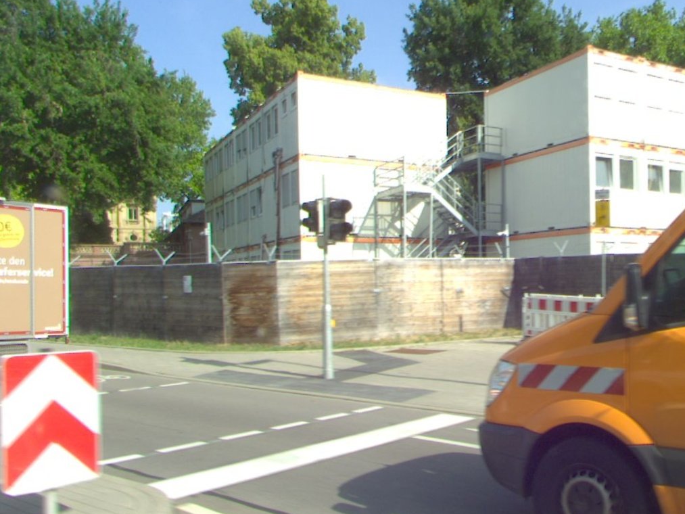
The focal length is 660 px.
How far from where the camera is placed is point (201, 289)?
18.3 metres

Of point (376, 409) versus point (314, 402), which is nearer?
point (376, 409)

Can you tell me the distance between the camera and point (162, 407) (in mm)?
9642

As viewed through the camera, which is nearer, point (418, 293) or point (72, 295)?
point (72, 295)

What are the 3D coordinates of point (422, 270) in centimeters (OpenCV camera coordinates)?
(219, 37, 1800)

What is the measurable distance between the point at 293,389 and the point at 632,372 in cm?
814

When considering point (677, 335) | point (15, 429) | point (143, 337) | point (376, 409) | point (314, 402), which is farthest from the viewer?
point (143, 337)

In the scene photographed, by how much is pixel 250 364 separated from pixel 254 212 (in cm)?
1785

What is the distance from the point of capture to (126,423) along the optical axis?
27.7 ft

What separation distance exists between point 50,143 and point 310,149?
549 inches

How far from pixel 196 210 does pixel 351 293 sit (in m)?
49.7

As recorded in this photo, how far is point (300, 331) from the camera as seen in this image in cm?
1706

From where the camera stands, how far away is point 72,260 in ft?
41.9

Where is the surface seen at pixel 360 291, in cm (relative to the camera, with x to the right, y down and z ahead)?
(50, 87, 1741)

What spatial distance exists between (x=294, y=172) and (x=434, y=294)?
947 cm

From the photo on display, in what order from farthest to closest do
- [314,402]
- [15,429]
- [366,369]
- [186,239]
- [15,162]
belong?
[186,239] > [15,162] > [366,369] > [314,402] > [15,429]

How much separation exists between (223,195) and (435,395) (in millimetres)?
28309

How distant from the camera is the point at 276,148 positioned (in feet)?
90.5

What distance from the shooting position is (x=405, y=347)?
15806mm

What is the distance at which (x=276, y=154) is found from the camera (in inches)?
1062

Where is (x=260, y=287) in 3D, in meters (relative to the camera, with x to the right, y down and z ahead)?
(-1.95, 0.74, 17.20)

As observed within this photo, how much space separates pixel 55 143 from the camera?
1276 inches

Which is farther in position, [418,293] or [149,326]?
[149,326]
